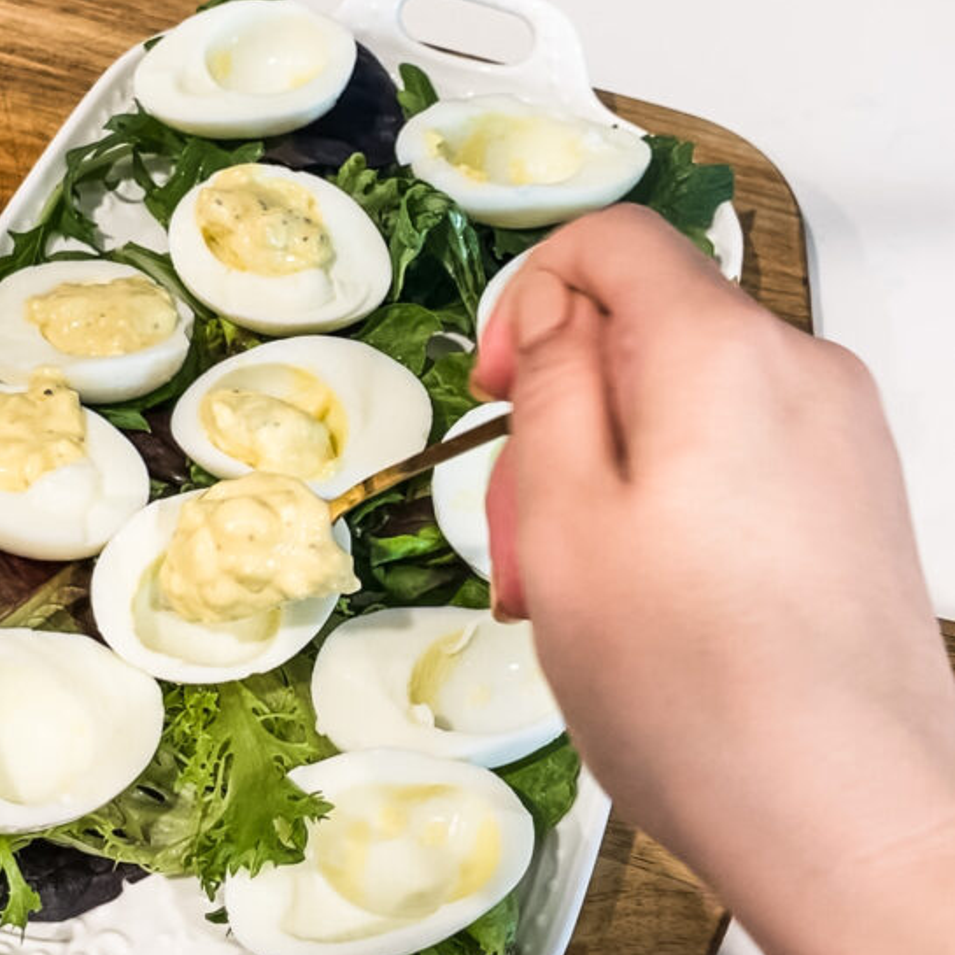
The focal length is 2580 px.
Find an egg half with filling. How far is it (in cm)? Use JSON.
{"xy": [384, 864], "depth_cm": 51.2}
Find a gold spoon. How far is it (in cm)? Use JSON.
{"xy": [419, 465], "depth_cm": 47.5}
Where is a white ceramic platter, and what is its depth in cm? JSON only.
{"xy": [165, 917], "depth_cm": 51.7}
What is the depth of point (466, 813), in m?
0.514
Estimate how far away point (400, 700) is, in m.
0.537
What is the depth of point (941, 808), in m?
0.367
